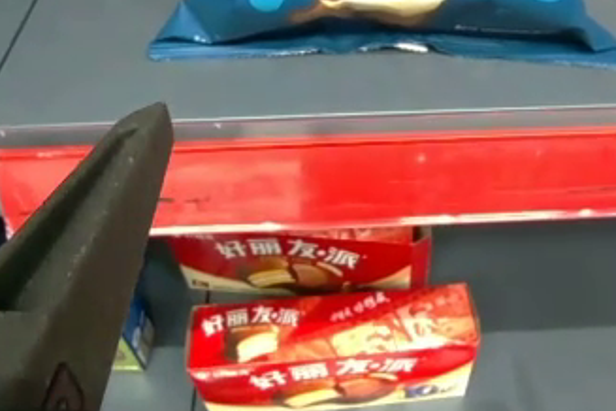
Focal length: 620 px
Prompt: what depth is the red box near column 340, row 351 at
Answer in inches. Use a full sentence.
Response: Seen from the camera, the red box near column 340, row 351 lies at a depth of 19.4 inches.

